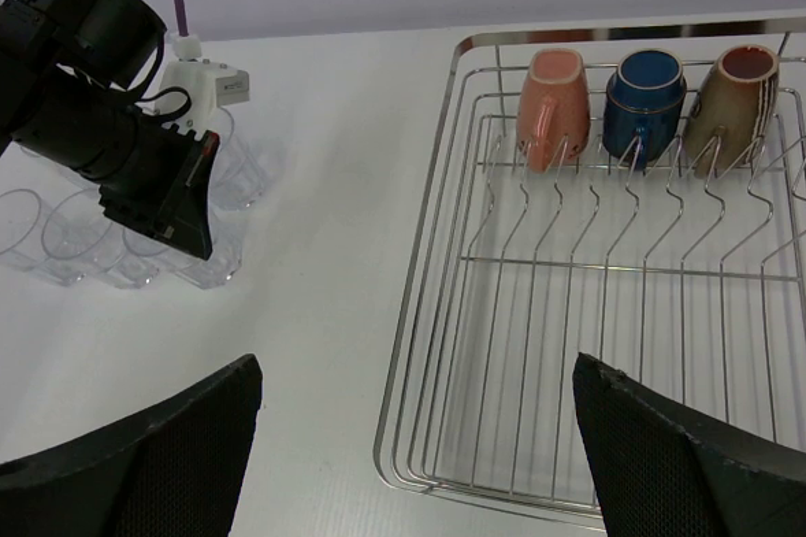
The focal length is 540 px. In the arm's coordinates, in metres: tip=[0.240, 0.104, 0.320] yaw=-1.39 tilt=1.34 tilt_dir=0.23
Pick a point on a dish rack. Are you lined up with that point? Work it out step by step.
Dish rack: at (713, 288)
Going straight down, the gripper lands at: (502, 491)
Gap right in the picture ≈ 0.193 m
Gap up in the picture ≈ 0.156 m
Picture right, in the arm's axes = (cos(yaw), sin(yaw)) = (cos(-1.39), sin(-1.39)) = (0.180, -0.984)
Picture up, in the arm's axes = (-sin(yaw), cos(yaw)) = (0.984, 0.180)
Move = gap right * picture right + gap up * picture up = 0.193 * (0.180, -0.984) + 0.156 * (0.984, 0.180) = (0.188, -0.162) m
Goal = tip + move = (0.240, 0.104) + (0.188, -0.162) = (0.428, -0.058) m
Length of the move = sqrt(0.188^2 + (-0.162)^2) = 0.248 m
Lined up (within 0.02 m)? 0.248 >= 0.02, so no
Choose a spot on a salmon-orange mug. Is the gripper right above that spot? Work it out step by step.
Salmon-orange mug: at (554, 97)
Going straight down, the gripper lands at: (502, 491)
Gap right in the picture ≈ 0.076 m
Gap up in the picture ≈ 0.295 m
Picture right, in the arm's axes = (cos(yaw), sin(yaw)) = (cos(-1.39), sin(-1.39)) = (0.180, -0.984)
Picture up, in the arm's axes = (-sin(yaw), cos(yaw)) = (0.984, 0.180)
Move = gap right * picture right + gap up * picture up = 0.076 * (0.180, -0.984) + 0.295 * (0.984, 0.180) = (0.304, -0.022) m
Goal = tip + move = (0.240, 0.104) + (0.304, -0.022) = (0.544, 0.082) m
Length of the move = sqrt(0.304^2 + (-0.022)^2) = 0.305 m
Lined up (within 0.02 m)? 0.305 >= 0.02, so no
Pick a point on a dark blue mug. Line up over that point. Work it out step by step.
Dark blue mug: at (646, 91)
Going straight down, the gripper lands at: (502, 491)
Gap right in the picture ≈ 0.148 m
Gap up in the picture ≈ 0.287 m
Picture right, in the arm's axes = (cos(yaw), sin(yaw)) = (cos(-1.39), sin(-1.39)) = (0.180, -0.984)
Picture up, in the arm's axes = (-sin(yaw), cos(yaw)) = (0.984, 0.180)
Move = gap right * picture right + gap up * picture up = 0.148 * (0.180, -0.984) + 0.287 * (0.984, 0.180) = (0.309, -0.094) m
Goal = tip + move = (0.240, 0.104) + (0.309, -0.094) = (0.549, 0.010) m
Length of the move = sqrt(0.309^2 + (-0.094)^2) = 0.323 m
Lined up before moving (within 0.02 m)? 0.323 >= 0.02, so no
